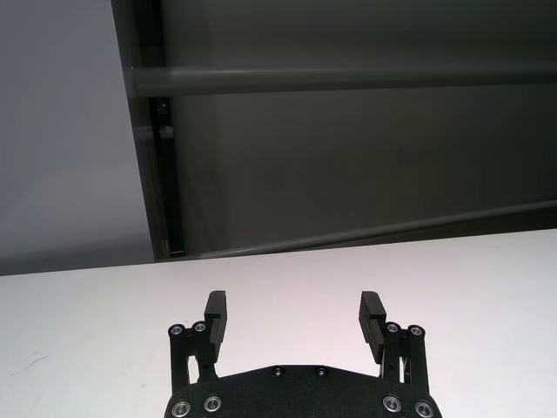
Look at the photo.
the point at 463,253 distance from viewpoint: 44.7 cm.
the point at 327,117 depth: 87.0 cm.
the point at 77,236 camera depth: 45.8 cm.
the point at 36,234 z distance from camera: 44.5 cm.
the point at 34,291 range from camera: 38.1 cm.
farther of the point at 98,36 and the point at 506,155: The point at 506,155.
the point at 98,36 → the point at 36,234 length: 26.4 cm.
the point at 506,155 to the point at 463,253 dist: 83.1 cm.
